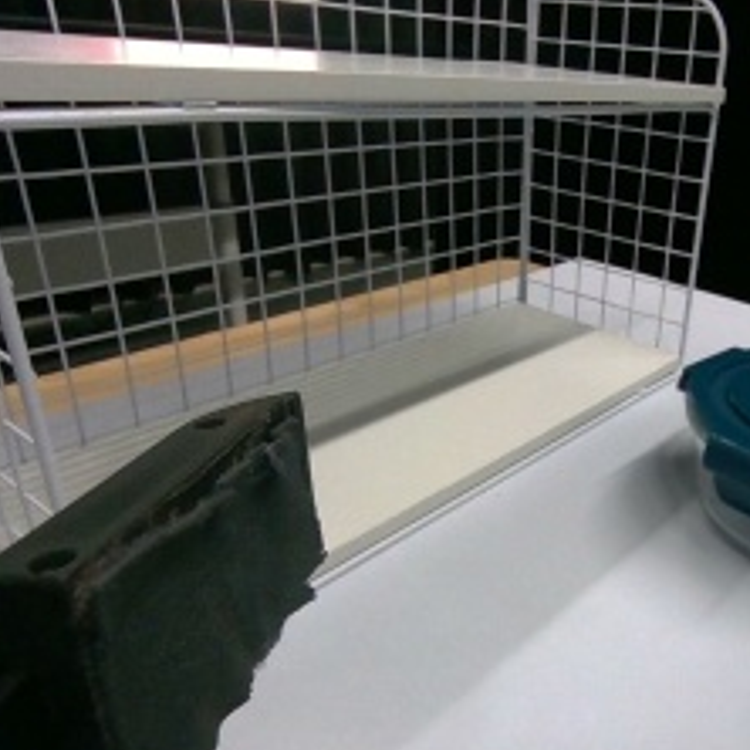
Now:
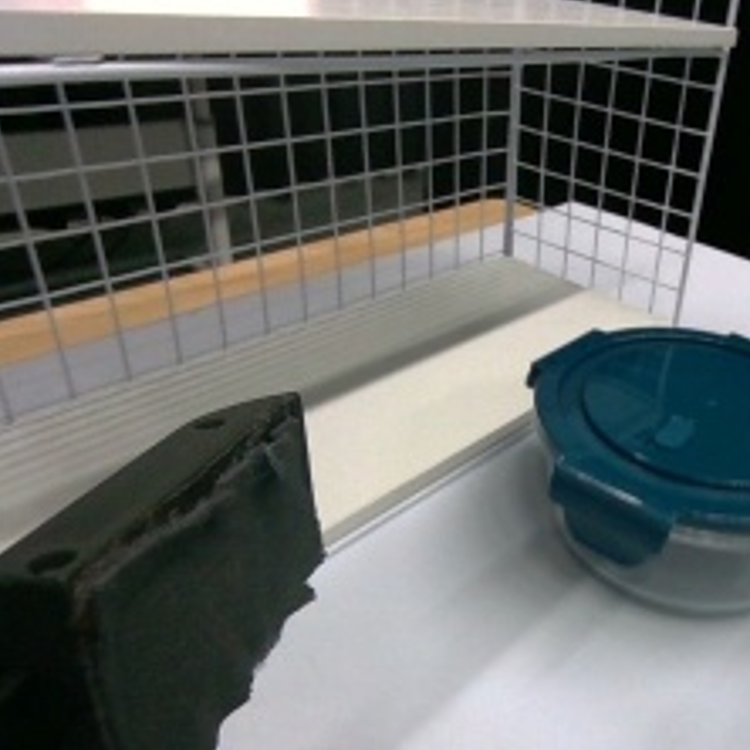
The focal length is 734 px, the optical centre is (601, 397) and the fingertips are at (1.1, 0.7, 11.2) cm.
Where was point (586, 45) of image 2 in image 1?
[591, 99]
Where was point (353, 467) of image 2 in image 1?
[384, 482]
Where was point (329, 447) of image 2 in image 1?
[356, 468]
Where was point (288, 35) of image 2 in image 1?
[330, 88]
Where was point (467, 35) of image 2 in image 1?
[485, 91]
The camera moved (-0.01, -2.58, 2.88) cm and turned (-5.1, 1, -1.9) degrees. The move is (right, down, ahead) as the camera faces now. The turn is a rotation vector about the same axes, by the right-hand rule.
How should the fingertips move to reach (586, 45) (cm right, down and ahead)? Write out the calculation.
Same point in image 1: (591, 99)
Lens distortion: small
With the camera's turn undone = (591, 99) rotated by (5.1, -1, 1.9) degrees = (589, 19)
Parallax in y = 19 - 45 = -26 px
Pixels from centre = 19 - 397 = -378 px
Depth = (focal length * move down - pixels from centre * move ahead) / parallax = (734 * (-2.58) - (-378) * 2.88) / (-26) = (-1893.72 - (-1088.64)) / (-26) = -805.08 / (-26) = 31.0 cm
Right of the camera = (x - centre x) * depth / focal length = (586 - 601) * 31.0 / 734 = -0.6 cm
Down from the camera = (y - centre y) * depth / focal length = (45 - 397) * 31.0 / 734 = -14.9 cm
From the fingertips = (right, down, depth) - fingertips = (-0.6, -14.9, 31.0) - (1.1, 0.7, 11.2) = (-1.7, -15.6, 19.8) cm
If I closed now, would that point be between the fingertips? no
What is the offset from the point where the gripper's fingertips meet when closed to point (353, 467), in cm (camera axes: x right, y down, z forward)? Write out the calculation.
Same point in image 1: (384, 482)
Lens distortion: small
With the camera's turn undone = (384, 482) rotated by (5.1, -1, 1.9) degrees = (370, 409)
Parallax in y = 409 - 467 = -58 px
Pixels from centre = 409 - 397 = 12 px
Depth = (focal length * move down - pixels from centre * move ahead) / parallax = (734 * (-2.58) - 12 * 2.88) / (-58) = (-1893.72 - 34.56) / (-58) = -1928.28 / (-58) = 33.2 cm
Right of the camera = (x - centre x) * depth / focal length = (353 - 601) * 33.2 / 734 = -11.2 cm
Down from the camera = (y - centre y) * depth / focal length = (467 - 397) * 33.2 / 734 = 3.2 cm
From the fingertips = (right, down, depth) - fingertips = (-11.2, 3.2, 33.2) - (1.1, 0.7, 11.2) = (-12.3, 2.5, 22.0) cm
If I closed now, would that point be between the fingertips? no
